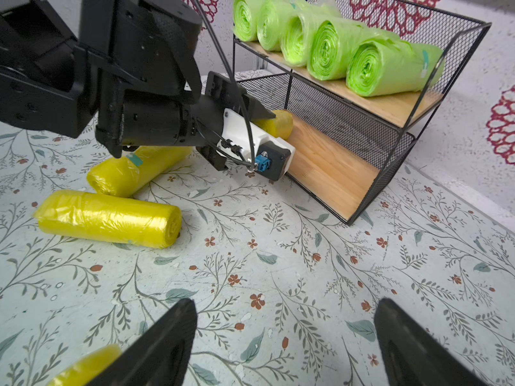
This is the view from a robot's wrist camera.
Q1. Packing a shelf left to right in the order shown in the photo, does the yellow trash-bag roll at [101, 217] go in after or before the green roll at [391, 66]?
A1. Before.

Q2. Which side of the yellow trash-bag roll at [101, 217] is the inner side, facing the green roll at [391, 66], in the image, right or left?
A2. Right.

